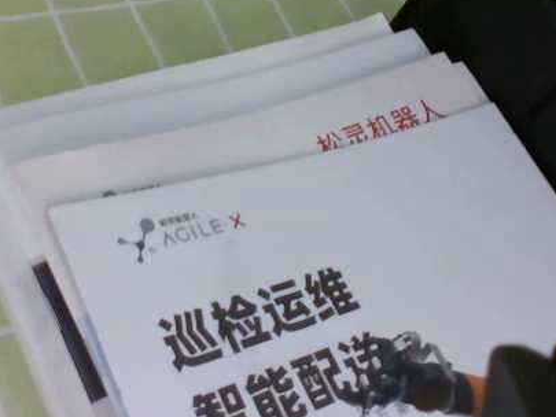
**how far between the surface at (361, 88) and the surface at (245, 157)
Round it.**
7cm

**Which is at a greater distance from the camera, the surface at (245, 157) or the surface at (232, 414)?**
the surface at (245, 157)

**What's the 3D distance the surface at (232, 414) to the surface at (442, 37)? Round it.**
22cm

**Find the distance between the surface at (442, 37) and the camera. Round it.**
39cm

